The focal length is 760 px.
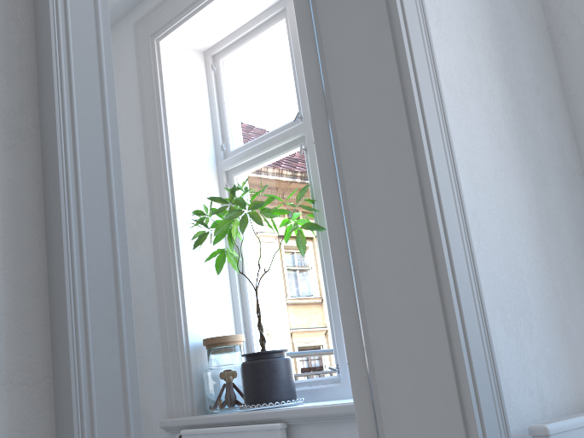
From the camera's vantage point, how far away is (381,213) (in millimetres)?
1687

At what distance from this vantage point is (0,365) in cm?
94

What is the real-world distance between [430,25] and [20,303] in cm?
126

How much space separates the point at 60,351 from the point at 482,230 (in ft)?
3.64

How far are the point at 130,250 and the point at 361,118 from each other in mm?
2478

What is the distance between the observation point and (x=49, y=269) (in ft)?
3.31

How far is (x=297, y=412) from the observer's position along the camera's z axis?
292 cm

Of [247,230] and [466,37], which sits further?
[247,230]

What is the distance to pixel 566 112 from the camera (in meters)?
2.25

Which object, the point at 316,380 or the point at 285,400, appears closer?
the point at 285,400

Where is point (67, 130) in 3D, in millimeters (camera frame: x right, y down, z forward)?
(-312, -123, 1030)

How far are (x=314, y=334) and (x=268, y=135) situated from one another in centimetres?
99

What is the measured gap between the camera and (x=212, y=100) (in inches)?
158

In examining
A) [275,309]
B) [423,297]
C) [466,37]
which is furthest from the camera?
[275,309]

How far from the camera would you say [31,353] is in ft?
3.18

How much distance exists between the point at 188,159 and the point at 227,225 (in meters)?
0.54

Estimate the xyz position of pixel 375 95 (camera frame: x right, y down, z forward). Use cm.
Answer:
(19, -28, 172)

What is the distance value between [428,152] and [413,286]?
29cm

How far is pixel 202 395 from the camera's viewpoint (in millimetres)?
3547

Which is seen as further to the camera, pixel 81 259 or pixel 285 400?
pixel 285 400

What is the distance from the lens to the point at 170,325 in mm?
3638

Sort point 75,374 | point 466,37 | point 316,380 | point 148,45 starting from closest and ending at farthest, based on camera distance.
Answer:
point 75,374 < point 466,37 < point 316,380 < point 148,45

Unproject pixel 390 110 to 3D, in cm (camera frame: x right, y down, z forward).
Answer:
(22, -24, 168)
